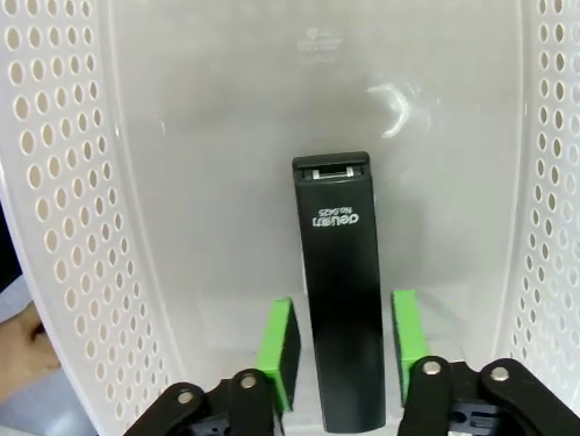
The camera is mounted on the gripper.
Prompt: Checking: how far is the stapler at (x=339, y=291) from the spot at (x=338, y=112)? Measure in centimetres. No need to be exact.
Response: The distance is about 7 cm.

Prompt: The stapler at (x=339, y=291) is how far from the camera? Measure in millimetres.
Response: Roughly 155 mm.

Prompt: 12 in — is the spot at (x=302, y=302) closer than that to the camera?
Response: Yes.

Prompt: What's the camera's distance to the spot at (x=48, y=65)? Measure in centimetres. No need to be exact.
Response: Roughly 13 cm from the viewpoint.

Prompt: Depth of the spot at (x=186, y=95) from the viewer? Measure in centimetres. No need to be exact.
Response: Looks like 17 cm.

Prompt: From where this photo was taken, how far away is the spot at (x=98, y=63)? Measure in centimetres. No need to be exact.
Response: Estimated at 16 cm.

